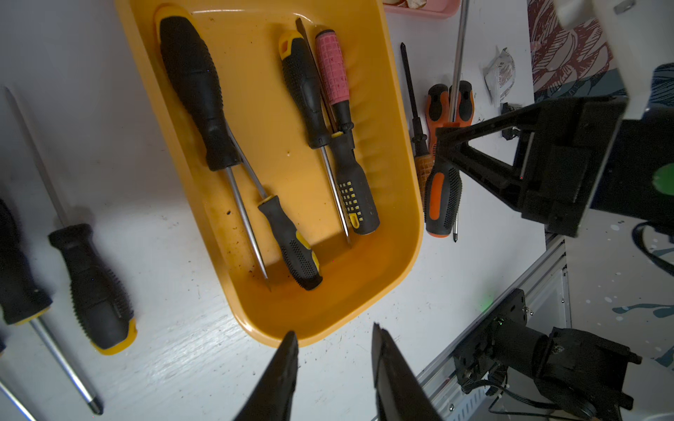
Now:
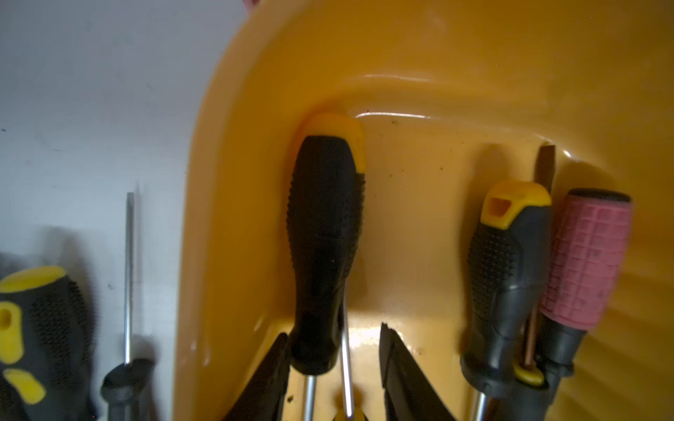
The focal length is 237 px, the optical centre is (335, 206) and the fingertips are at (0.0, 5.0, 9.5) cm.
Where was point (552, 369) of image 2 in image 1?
[345, 127]
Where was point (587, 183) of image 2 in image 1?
[322, 34]
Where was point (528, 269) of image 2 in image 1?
[305, 70]
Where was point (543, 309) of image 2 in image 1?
[330, 100]
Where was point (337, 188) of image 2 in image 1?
[186, 42]
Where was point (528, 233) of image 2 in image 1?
[298, 52]
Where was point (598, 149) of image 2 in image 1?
[316, 14]
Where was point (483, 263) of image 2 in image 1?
[290, 78]
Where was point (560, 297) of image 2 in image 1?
[331, 89]
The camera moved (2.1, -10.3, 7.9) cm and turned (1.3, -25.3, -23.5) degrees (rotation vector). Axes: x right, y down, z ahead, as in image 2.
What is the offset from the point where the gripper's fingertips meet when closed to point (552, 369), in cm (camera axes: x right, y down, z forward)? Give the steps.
Match in image 1: (345, 127)
Lens distortion: small, but non-square pixels can throw off triangulation
Depth ≈ 10.3 cm
Right of the camera ≈ 9.5 cm
Down from the camera ≈ 6.7 cm
Offset = (right, down, depth) - fingertips = (9.5, 6.7, 10.3) - (0.0, 5.0, 9.5) = (9.5, 1.7, 0.8) cm
Between the fingers? no
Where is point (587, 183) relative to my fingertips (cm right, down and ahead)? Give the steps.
Match in image 1: (322, 34)
Lens distortion: small, but non-square pixels can throw off triangulation
Depth ≈ 10.5 cm
Right of the camera = (x - centre x) * depth / focal length = (587 - 335) * 10.5 / 237 = 11.2 cm
Down from the camera = (y - centre y) * depth / focal length = (183 - 206) * 10.5 / 237 = -1.0 cm
Offset = (right, down, depth) - fingertips = (11.2, -1.0, 10.5) - (0.0, 5.0, 9.5) = (11.2, -6.0, 1.0) cm
Between the fingers? no
